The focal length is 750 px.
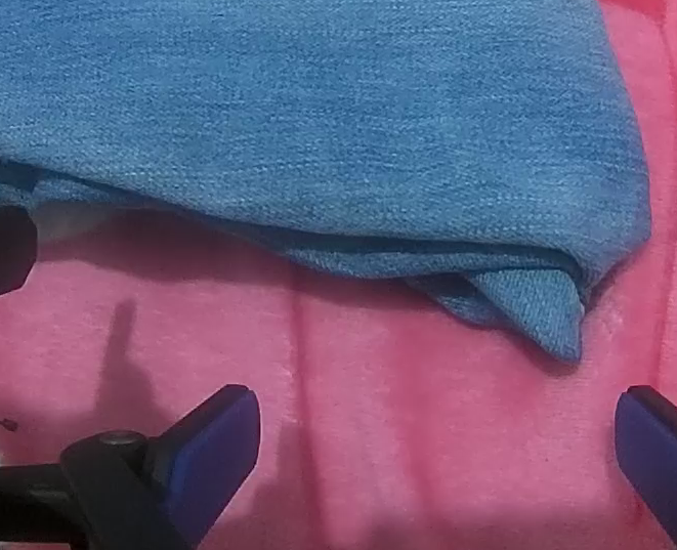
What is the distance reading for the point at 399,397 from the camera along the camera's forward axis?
19.7 centimetres

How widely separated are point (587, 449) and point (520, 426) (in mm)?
18

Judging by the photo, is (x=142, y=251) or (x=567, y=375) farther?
(x=142, y=251)

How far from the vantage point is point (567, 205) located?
0.17 metres

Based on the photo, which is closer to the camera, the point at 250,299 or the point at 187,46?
the point at 187,46

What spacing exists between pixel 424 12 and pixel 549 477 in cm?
12.2

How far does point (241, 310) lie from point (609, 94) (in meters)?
0.12

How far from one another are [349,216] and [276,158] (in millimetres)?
21

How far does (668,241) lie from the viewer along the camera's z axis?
0.632ft

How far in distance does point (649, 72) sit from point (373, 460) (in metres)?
0.14

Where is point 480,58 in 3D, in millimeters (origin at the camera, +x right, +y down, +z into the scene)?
(34, -53, 181)

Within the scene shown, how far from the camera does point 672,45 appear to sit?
21.0 cm

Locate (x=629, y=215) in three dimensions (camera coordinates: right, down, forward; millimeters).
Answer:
(69, -14, 174)

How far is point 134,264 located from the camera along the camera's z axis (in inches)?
8.84

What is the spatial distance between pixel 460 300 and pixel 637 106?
7.9 cm

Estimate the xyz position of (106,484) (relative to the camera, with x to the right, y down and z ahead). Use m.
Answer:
(-0.027, 0.024, 0.084)

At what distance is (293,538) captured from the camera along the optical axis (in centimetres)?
19.2

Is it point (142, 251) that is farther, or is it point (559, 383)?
point (142, 251)

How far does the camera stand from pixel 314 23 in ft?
0.60

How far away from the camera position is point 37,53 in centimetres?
17.9

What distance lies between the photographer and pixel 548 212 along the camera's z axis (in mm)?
164
